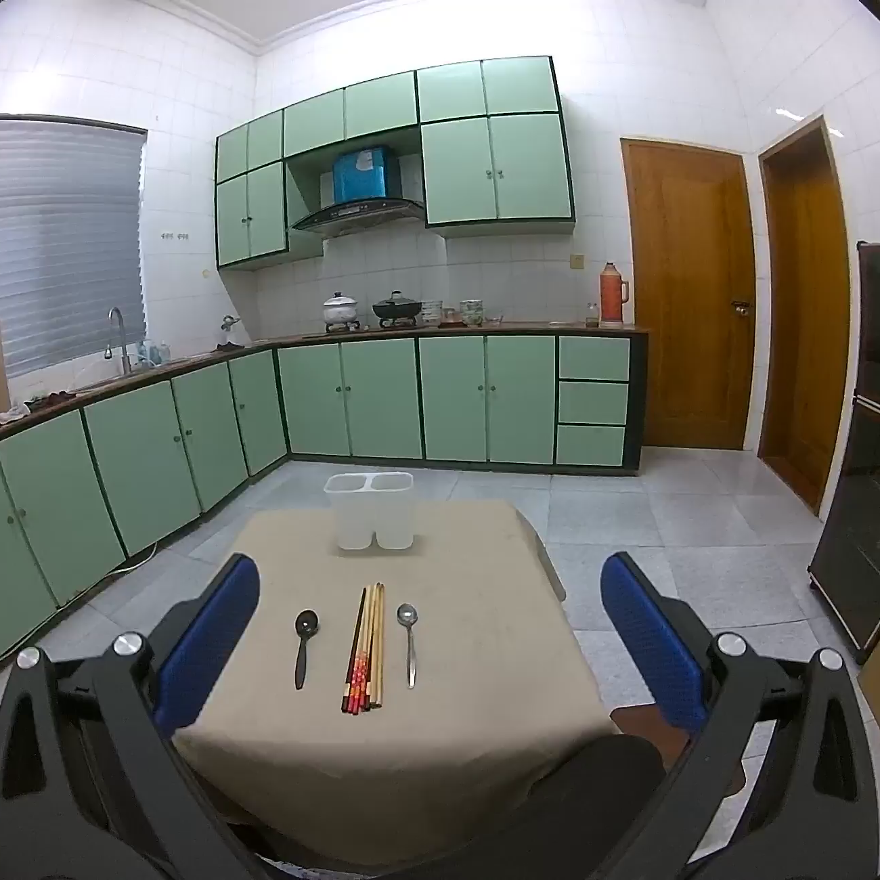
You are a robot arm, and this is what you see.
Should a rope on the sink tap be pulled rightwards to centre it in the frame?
yes
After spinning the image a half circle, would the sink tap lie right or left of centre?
right
